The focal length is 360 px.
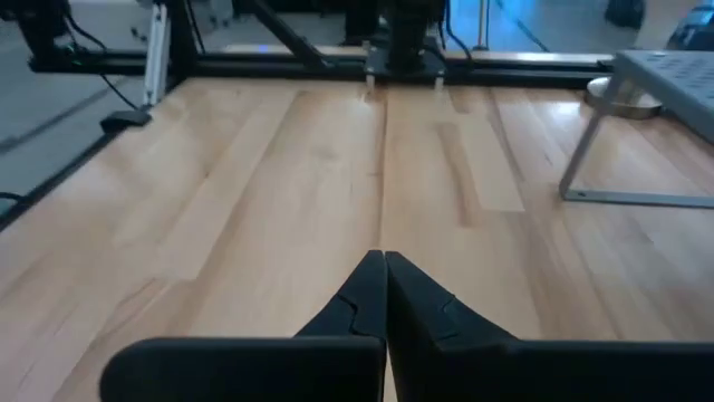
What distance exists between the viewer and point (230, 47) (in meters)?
0.683

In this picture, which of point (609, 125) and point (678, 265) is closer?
point (678, 265)

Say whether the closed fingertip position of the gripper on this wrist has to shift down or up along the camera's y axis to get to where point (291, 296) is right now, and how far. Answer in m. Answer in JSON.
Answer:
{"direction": "down", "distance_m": 0.049}

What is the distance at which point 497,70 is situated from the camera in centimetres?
57.6

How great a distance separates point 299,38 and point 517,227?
0.433 m

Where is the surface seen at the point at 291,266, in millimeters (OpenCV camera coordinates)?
(-49, 50, 287)

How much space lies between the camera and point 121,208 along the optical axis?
13.52 inches

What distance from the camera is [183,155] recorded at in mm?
416

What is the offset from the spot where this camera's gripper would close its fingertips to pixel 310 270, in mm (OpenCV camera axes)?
(-44, 34, 174)

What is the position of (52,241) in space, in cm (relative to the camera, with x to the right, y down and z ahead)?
(-25.9, 3.3, 30.8)

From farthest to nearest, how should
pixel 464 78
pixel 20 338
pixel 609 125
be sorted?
pixel 464 78 > pixel 609 125 > pixel 20 338

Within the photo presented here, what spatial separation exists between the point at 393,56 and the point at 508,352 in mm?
590

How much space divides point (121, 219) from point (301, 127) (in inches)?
9.01

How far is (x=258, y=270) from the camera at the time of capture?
28.3cm

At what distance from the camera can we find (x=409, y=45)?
55.6 cm

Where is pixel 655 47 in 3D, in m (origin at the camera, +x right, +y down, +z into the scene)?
(0.383, -0.198, 0.454)

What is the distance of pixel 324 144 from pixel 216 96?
0.223 meters

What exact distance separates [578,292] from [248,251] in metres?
0.257

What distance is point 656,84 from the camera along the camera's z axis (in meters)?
0.232

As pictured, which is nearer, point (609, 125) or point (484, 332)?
point (484, 332)

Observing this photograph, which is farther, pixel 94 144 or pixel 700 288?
pixel 94 144

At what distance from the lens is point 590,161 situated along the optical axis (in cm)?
40.3

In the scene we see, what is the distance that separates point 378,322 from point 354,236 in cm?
24.8

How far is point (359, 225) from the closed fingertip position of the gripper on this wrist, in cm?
21.5

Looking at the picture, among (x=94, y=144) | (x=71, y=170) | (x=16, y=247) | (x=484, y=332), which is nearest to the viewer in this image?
(x=484, y=332)

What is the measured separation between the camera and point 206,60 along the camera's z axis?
61.6 cm

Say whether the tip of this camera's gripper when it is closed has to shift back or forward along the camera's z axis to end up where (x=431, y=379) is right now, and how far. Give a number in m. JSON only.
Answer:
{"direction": "back", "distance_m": 0.049}
